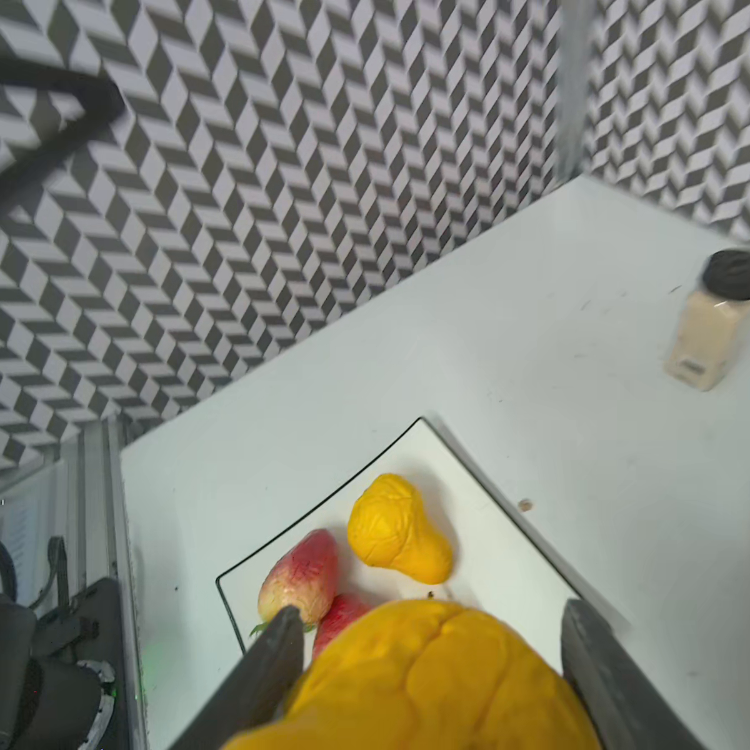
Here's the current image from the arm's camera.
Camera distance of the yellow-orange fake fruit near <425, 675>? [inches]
2.8 inches.
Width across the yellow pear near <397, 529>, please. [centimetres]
Best guess: 5.5 centimetres.
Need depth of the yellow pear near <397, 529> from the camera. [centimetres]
Somewhere near 29.1 centimetres.
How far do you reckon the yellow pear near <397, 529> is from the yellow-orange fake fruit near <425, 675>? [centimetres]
Around 22.5 centimetres.
